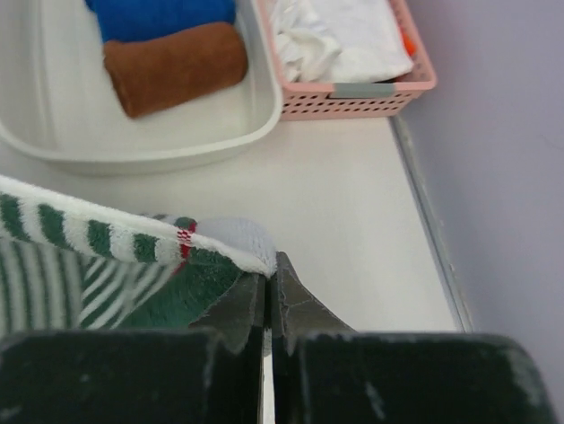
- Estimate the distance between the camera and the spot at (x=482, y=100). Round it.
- 47 centimetres
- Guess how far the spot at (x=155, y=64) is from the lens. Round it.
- 40 centimetres
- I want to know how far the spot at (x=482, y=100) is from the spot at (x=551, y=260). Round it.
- 20 centimetres
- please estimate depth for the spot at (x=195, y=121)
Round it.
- 46 centimetres
